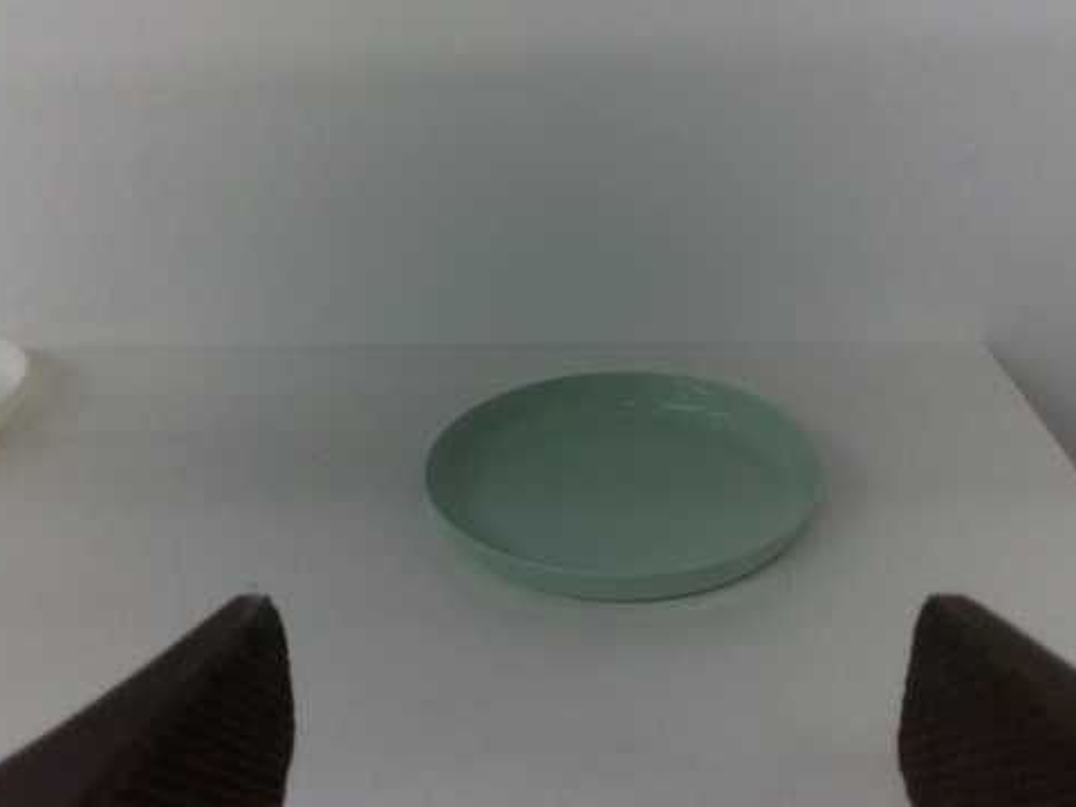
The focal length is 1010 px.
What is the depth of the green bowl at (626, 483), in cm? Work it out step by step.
Real size ≈ 18.4 cm
Edges: (427, 486), (821, 486)
Size in pixels = 821 − 427 = 394 px
Distance = focal length × real size ÷ size in pixels = 1010 × 18.4 ÷ 394 = 47.2 cm
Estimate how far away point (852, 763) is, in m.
0.336
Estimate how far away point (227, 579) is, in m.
0.437
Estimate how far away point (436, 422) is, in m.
0.565
